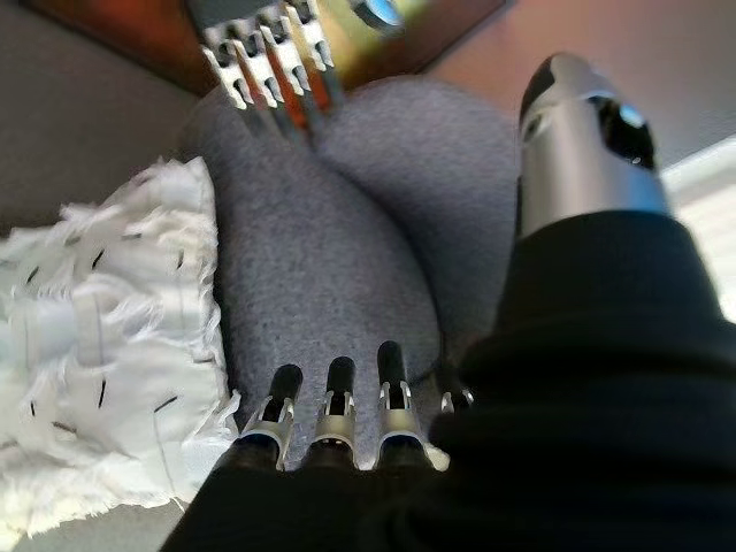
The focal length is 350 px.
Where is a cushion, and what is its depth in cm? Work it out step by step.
Pixel: (105, 311)
Endpoints: (120, 186), (120, 504)
Size in pixels = 504 − 186 = 318 px
Real size ≈ 36.5 cm
Depth = focal length × real size ÷ size in pixels = 350 × 36.5 ÷ 318 = 40.2 cm
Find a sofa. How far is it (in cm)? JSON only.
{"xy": [312, 265], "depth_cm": 54.9}
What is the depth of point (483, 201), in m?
0.90
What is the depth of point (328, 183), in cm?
70.0
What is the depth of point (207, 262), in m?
0.47
